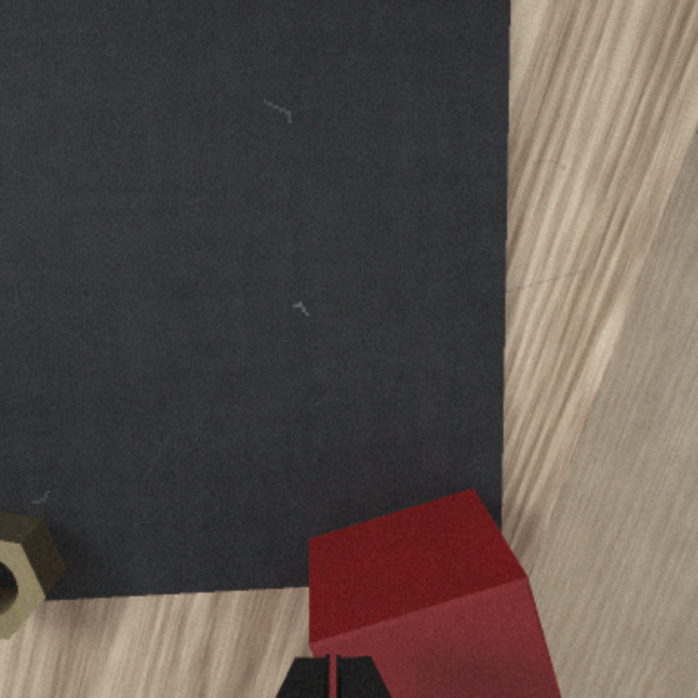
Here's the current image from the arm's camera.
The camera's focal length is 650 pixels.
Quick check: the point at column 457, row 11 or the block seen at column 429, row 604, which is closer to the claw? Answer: For the point at column 457, row 11 versus the block seen at column 429, row 604, the item nearer the tool tip is the block seen at column 429, row 604.
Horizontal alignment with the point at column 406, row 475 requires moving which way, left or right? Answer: For alignment with the point at column 406, row 475, the direction of travel is right.
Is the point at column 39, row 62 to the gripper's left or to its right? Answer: The lateral correction needed for the point at column 39, row 62 is to the left.
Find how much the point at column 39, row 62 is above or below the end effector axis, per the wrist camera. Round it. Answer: In the tool frame, the point at column 39, row 62's up/down displacement from the approach line is 11 centimeters up.
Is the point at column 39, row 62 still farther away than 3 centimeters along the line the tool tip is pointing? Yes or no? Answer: Yes.
